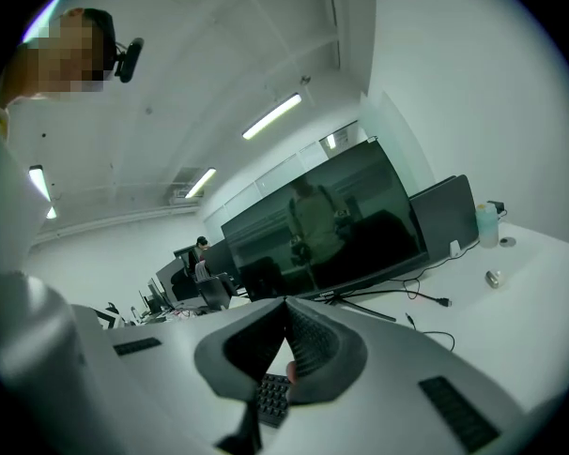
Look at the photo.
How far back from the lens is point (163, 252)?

2953 millimetres

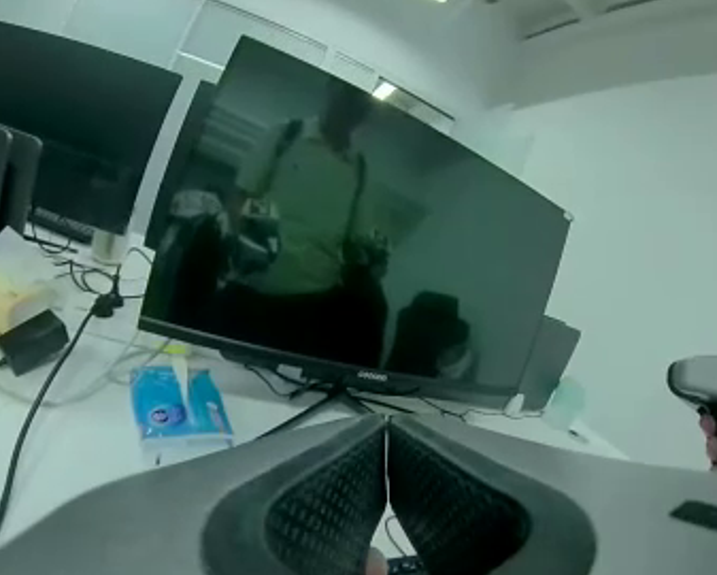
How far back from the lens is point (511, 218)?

477 millimetres

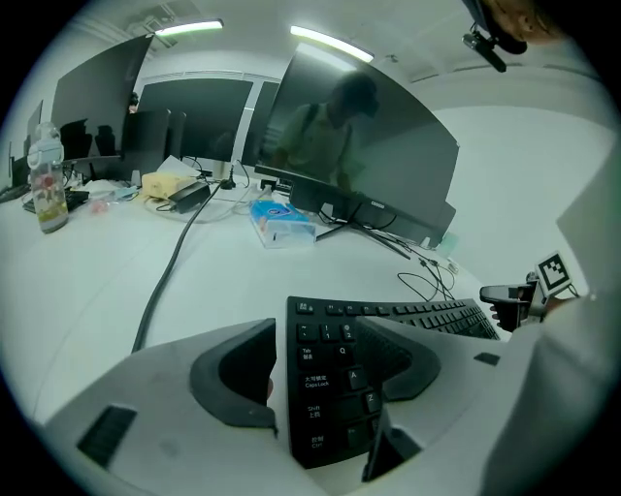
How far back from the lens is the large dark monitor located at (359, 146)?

283 millimetres

